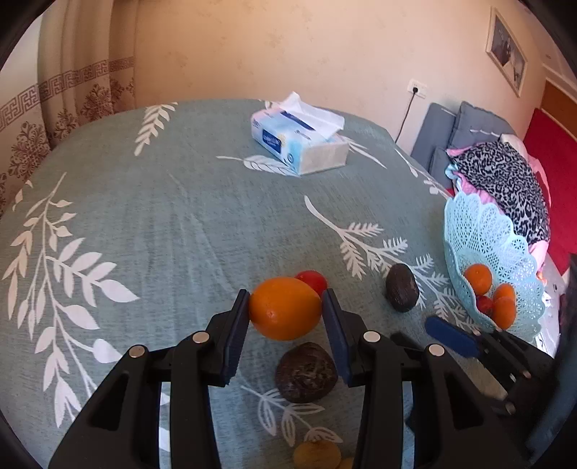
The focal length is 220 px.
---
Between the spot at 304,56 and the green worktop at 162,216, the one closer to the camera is the green worktop at 162,216.
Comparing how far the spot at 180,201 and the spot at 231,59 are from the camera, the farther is the spot at 231,59.
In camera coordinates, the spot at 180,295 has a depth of 14.9 cm.
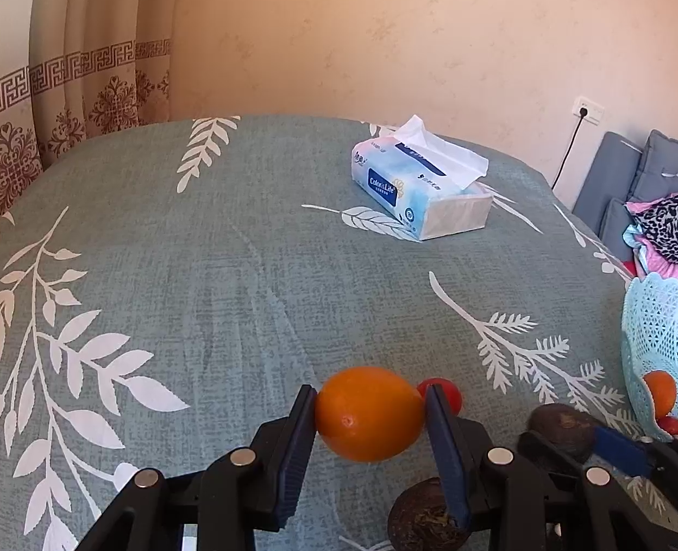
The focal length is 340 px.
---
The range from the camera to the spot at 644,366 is 19.8 cm.
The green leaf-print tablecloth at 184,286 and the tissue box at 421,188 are 20.0 cm apart.
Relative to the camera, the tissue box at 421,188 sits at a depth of 27.0 cm.
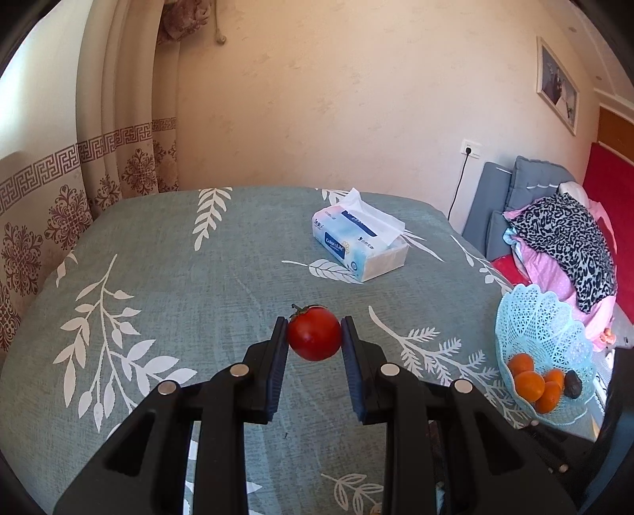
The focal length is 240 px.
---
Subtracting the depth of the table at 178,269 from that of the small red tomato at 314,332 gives -18.1 cm.
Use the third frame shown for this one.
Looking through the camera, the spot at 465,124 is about 102.2 cm away.
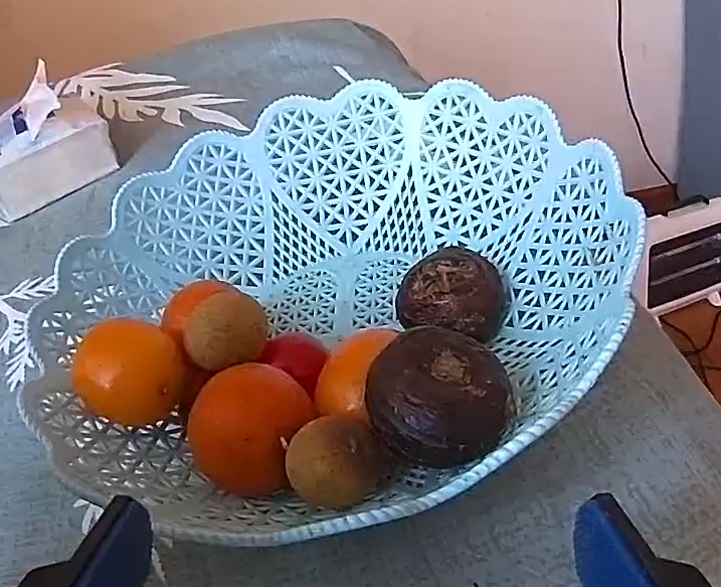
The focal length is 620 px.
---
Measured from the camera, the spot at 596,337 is 15.6 cm away.
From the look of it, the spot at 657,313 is 122.5 cm from the camera.
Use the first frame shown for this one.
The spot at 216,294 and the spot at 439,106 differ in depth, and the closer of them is the spot at 216,294.
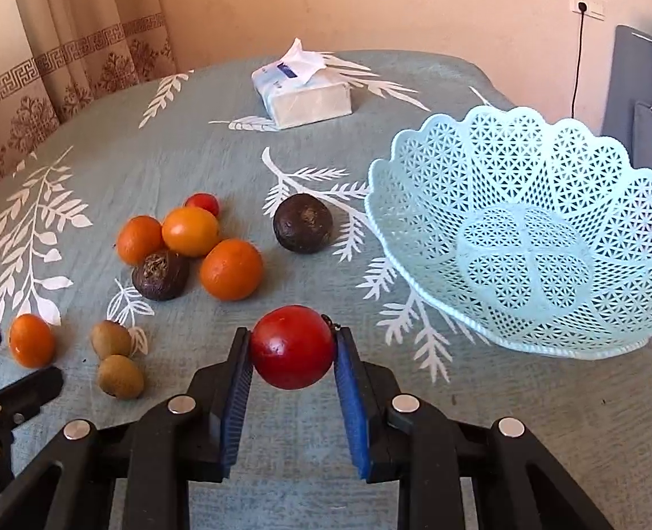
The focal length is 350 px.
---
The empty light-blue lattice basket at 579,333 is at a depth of 15.3 cm.
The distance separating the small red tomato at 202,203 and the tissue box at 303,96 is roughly 17.9 cm.
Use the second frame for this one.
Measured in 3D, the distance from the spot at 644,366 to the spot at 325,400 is 29.4 cm.
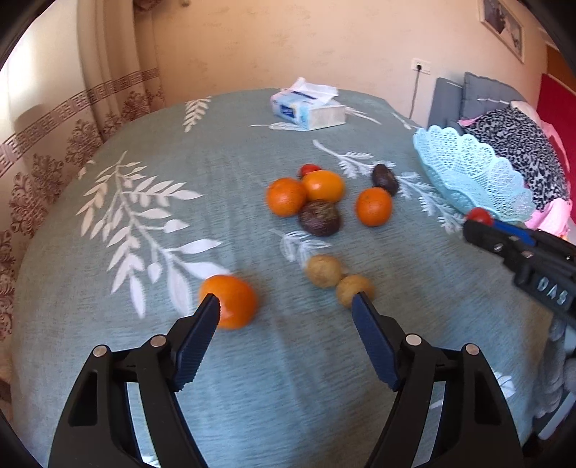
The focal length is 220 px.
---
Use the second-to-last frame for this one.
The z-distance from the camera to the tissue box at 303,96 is 35.1 cm.
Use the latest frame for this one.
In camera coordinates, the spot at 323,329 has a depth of 14.5 cm.
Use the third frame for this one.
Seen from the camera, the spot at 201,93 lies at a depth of 73.9 cm.
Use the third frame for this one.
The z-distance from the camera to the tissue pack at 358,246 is 31.0 cm.
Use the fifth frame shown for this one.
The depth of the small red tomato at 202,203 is 25.9 cm.
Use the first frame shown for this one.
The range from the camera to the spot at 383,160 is 36.3 cm.
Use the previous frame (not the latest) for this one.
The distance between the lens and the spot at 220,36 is 96.2 cm.
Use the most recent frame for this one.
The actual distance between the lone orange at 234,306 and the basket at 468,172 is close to 40.2 cm.
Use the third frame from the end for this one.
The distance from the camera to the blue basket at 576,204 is 20.9 cm.
